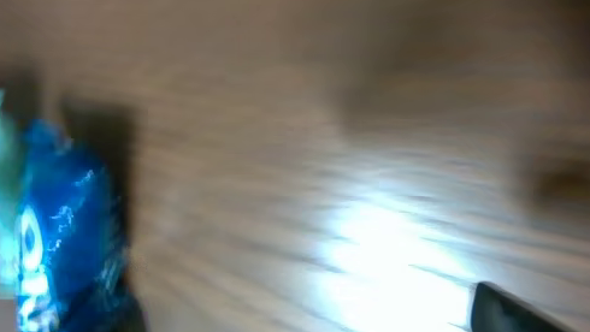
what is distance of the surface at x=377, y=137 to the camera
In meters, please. Estimated at 0.125 m.
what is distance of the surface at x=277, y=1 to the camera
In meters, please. Estimated at 0.129 m.
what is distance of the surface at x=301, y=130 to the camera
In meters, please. Estimated at 0.138 m.
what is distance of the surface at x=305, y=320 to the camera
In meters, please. Estimated at 0.161 m.
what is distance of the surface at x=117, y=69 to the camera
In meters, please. Estimated at 0.176 m.
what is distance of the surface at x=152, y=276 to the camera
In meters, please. Estimated at 0.207 m.
